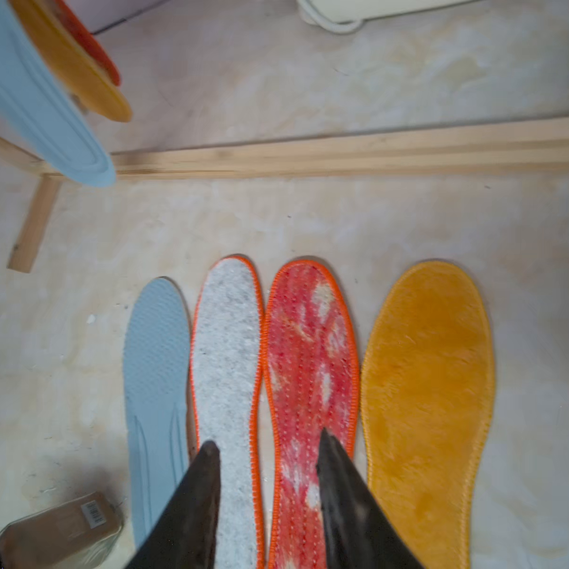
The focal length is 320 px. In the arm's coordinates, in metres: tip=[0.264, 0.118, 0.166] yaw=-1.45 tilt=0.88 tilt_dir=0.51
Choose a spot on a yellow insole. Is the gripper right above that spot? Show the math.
Yellow insole: at (429, 356)
Spot straight below the gripper: (356, 419)
Error right in the picture ≈ 0.052 m
Error up in the picture ≈ 0.038 m
Picture right, in the arm's axes = (cos(yaw), sin(yaw)) = (cos(-1.45), sin(-1.45)) = (0.121, -0.993)
Picture up, in the arm's axes = (-sin(yaw), cos(yaw)) = (0.993, 0.121)
Move = error right × picture right + error up × picture up = 0.052 × (0.121, -0.993) + 0.038 × (0.993, 0.121) = (0.044, -0.047) m
Goal = tip + move = (0.264, 0.118) + (0.044, -0.047) = (0.308, 0.071) m
Distance to move = √(0.044² + (-0.047)²) = 0.064 m
Lined up (within 0.02 m)? 0.064 ≥ 0.02, so no
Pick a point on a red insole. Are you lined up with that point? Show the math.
Red insole: at (309, 356)
Spot straight below the gripper: (356, 419)
Error right in the picture ≈ -0.032 m
Error up in the picture ≈ 0.041 m
Picture right, in the arm's axes = (cos(yaw), sin(yaw)) = (cos(-1.45), sin(-1.45)) = (0.121, -0.993)
Picture up, in the arm's axes = (-sin(yaw), cos(yaw)) = (0.993, 0.121)
Move = error right × picture right + error up × picture up = -0.032 × (0.121, -0.993) + 0.041 × (0.993, 0.121) = (0.037, 0.037) m
Goal = tip + move = (0.264, 0.118) + (0.037, 0.037) = (0.301, 0.155) m
Distance to move = √(0.037² + 0.037²) = 0.052 m
Lined up (within 0.02 m)? 0.052 ≥ 0.02, so no
